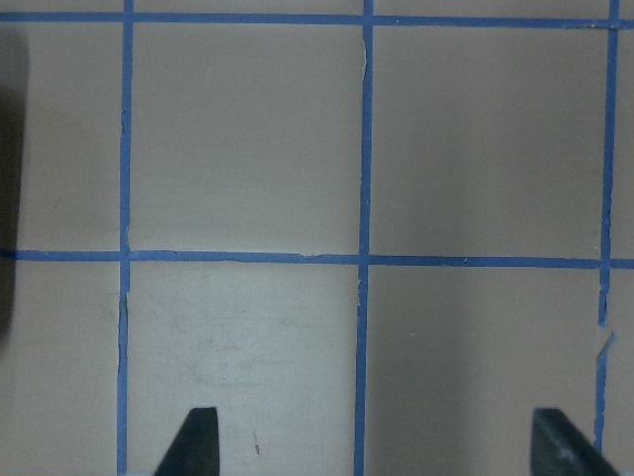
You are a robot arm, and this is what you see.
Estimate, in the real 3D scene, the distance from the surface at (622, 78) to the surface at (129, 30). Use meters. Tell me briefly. Roughly 0.495 m in a straight line.
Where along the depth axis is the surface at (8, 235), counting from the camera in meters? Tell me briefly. Roughly 0.531 m.
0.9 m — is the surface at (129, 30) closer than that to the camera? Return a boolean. True
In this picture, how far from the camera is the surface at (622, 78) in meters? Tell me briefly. Roughly 0.504 m.
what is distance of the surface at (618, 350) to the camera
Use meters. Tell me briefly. That's 0.511 m.
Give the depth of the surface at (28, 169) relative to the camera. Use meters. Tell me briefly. Roughly 0.529 m from the viewpoint.
